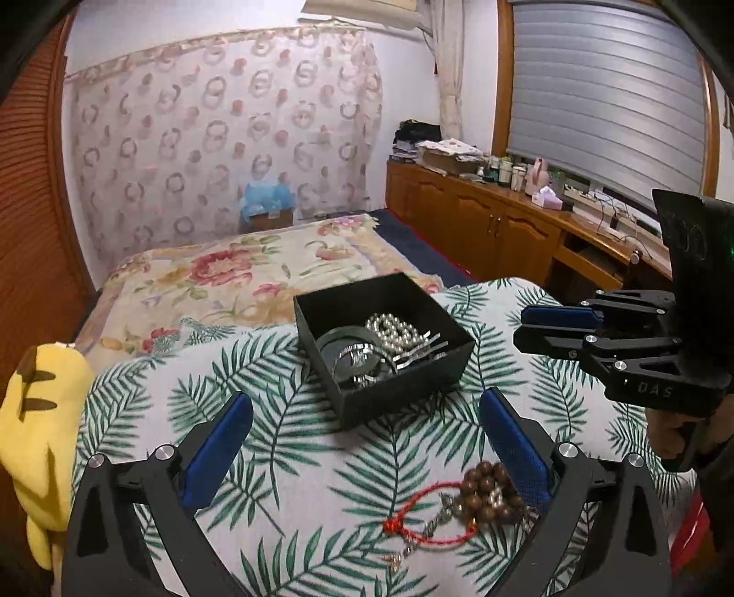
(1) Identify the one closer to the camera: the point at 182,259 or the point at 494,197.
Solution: point at 182,259
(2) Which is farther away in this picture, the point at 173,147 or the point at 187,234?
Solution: point at 187,234
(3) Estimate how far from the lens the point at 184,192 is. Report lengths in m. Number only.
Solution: 1.49
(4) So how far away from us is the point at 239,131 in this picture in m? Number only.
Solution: 1.46
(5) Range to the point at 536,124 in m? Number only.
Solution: 1.28
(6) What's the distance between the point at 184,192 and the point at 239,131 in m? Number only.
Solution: 0.55
